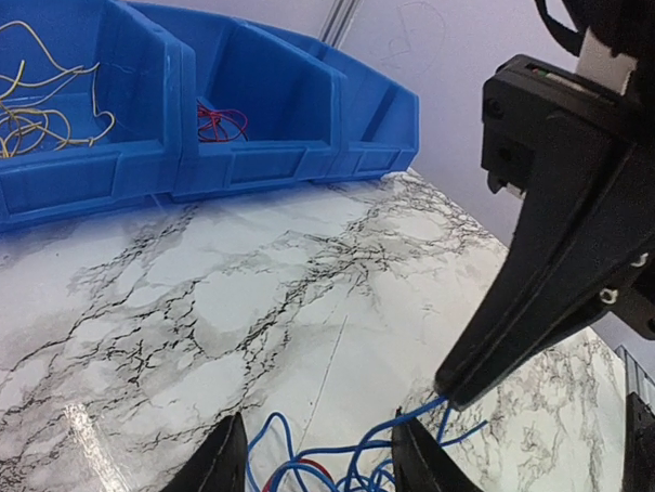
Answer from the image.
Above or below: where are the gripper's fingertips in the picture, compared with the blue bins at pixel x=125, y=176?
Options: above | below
below
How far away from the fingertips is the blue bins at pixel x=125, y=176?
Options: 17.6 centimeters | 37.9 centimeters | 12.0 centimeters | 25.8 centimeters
17.6 centimeters
